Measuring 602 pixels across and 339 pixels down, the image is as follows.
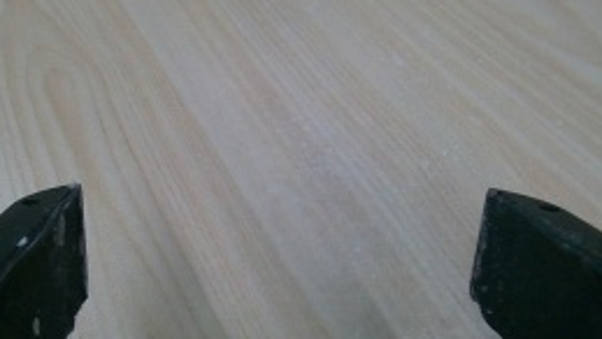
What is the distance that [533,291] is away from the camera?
8.5cm

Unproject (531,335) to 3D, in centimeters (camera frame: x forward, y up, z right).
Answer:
(8.6, -2.7, 3.6)

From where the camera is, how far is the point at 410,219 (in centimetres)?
14.7

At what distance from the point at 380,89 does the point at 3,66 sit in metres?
0.131

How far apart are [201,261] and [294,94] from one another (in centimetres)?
6.4

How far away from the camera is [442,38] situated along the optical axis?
186 mm

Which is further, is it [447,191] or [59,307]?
[447,191]

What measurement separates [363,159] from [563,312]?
0.083m

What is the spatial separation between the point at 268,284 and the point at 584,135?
0.108m

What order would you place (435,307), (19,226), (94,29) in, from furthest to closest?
(94,29) > (435,307) > (19,226)

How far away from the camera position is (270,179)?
150 mm

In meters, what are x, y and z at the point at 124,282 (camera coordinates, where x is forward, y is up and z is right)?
(0.130, -0.030, -0.048)

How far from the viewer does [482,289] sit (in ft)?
0.320

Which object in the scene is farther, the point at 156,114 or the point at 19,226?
the point at 156,114

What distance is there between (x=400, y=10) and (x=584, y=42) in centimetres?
6.2

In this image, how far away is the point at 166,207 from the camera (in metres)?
0.143

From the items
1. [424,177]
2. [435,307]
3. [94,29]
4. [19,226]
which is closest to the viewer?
[19,226]

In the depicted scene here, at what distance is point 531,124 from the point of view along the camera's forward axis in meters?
0.168

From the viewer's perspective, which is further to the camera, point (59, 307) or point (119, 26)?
point (119, 26)

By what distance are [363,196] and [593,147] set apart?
0.072 metres

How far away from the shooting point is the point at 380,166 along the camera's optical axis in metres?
0.156

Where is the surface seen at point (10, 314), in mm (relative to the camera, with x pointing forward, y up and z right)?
(62, -19, -39)

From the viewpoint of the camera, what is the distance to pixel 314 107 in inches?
6.53
